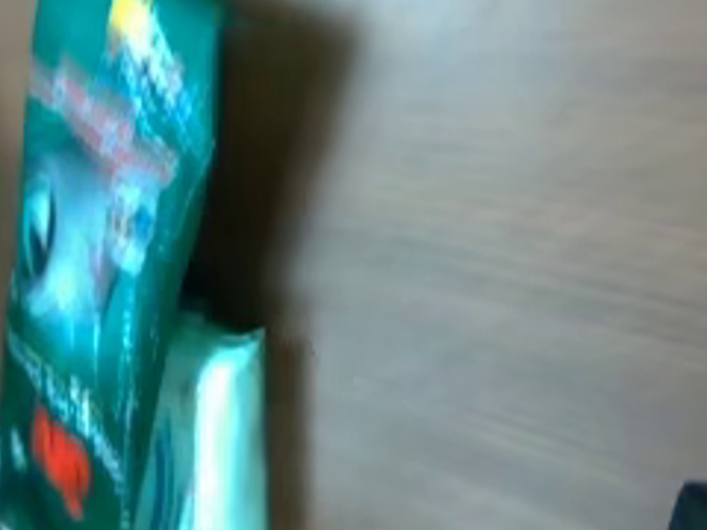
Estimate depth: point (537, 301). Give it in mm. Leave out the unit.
300

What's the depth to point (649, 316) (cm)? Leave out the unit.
28.2

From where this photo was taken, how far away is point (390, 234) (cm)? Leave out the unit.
32.3

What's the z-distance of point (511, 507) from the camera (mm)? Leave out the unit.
322

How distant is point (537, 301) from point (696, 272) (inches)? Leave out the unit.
1.8

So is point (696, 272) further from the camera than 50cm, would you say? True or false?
false

